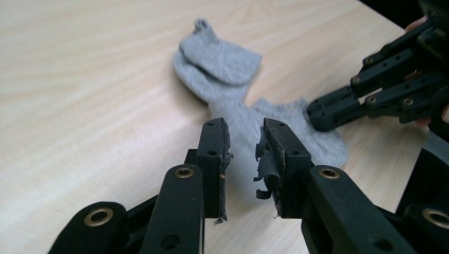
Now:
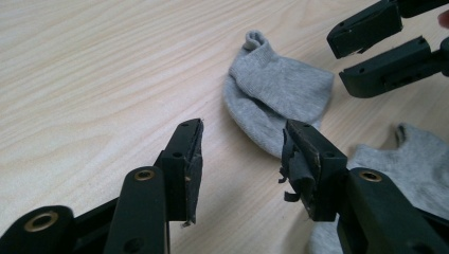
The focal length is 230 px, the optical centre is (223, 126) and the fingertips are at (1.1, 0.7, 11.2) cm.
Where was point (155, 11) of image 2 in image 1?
out of view
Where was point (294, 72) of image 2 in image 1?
[231, 51]
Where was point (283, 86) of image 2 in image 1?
[221, 60]
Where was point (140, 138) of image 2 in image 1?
[103, 88]
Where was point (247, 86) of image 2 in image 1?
[192, 57]
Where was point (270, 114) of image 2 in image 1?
[208, 77]
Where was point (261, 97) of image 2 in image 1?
[202, 66]
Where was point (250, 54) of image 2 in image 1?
[197, 35]
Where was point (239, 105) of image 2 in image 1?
[185, 70]
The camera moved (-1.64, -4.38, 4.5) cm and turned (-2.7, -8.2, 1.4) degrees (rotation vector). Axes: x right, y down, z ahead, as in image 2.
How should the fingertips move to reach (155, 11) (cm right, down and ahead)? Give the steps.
In image 1: out of view, so can't triangulate
Depth by eye ≈ 21.5 cm
Right of the camera ≈ -6.4 cm
Down from the camera ≈ -10.9 cm
Offset = (right, down, depth) − fingertips = (-6.4, -10.9, 21.5) − (1.1, 0.7, 11.2) = (-7.5, -11.6, 10.3) cm
Between the fingers? no
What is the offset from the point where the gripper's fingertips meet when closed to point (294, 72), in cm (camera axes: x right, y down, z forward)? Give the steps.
In image 1: (231, 51)
Lens distortion: small
With the camera's turn undone = (231, 51) rotated by (2.7, 8.2, -1.4) degrees = (263, 37)
Disparity in y = 37 − 72 = -35 px
Pixels from centre = 37 − 126 = -89 px
Depth = (focal length × move down − pixels from centre × move ahead) ÷ disparity = (230 × (-4.38) − (-89) × 4.5) ÷ (-35) = (-1007.4 − (-400.5)) ÷ (-35) = -606.9 ÷ (-35) = 17.3 cm
Right of the camera = (x − centre x) × depth ÷ focal length = (294 − 223) × 17.3 ÷ 230 = 5.3 cm
Down from the camera = (y − centre y) × depth ÷ focal length = (72 − 126) × 17.3 ÷ 230 = -4.1 cm
Offset = (right, down, depth) − fingertips = (5.3, -4.1, 17.3) − (1.1, 0.7, 11.2) = (4.2, -4.8, 6.1) cm
Between the fingers? no
